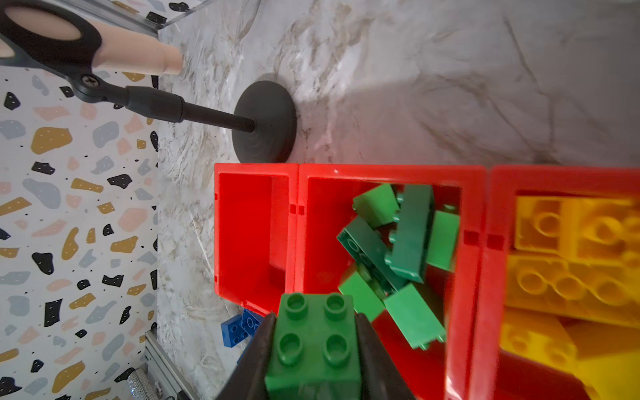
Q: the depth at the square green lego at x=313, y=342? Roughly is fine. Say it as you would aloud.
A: eight centimetres
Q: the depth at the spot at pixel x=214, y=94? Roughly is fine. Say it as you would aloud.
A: thirty-eight centimetres
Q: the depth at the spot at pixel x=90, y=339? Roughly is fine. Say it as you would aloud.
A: fifty-four centimetres
